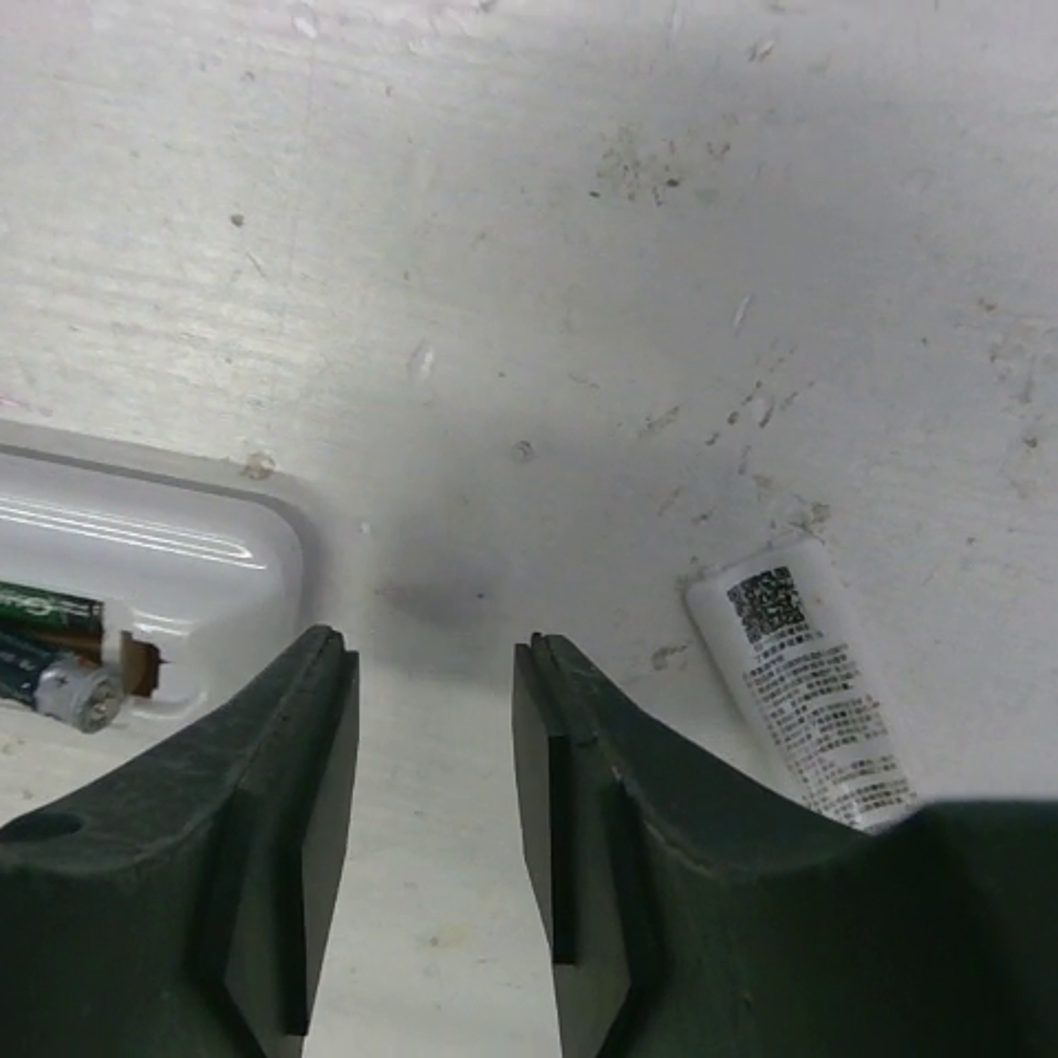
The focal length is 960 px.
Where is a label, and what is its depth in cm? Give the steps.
Location: (765, 607)
Opposite edges: (750, 721), (867, 670)
Apparent span = √((867 - 750)² + (721 - 670)²) = 128 px
Real span ≈ 2.1 cm
Depth = focal length × real span / apparent span = 960 × 2.1 / 128 = 15.8 cm
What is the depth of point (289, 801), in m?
0.095
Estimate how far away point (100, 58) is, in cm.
13.4
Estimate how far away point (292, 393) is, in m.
0.153
